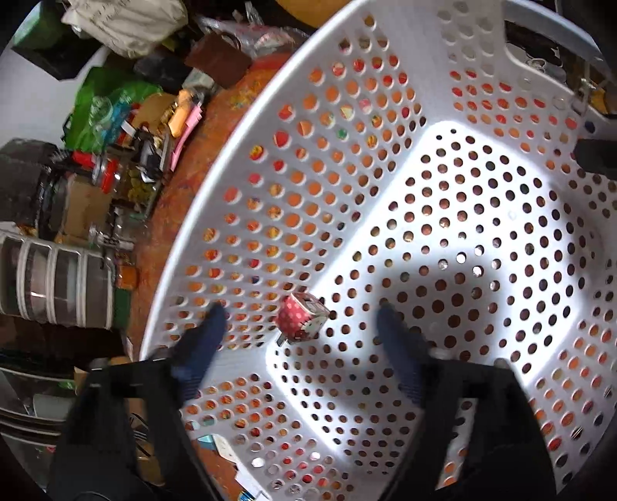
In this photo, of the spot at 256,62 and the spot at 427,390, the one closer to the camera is the spot at 427,390.
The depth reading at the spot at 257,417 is 6.6 inches.
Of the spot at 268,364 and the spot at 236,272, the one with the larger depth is the spot at 268,364.
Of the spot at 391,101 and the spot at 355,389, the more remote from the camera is the spot at 355,389.
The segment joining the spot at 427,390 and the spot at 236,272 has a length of 5.0 inches.
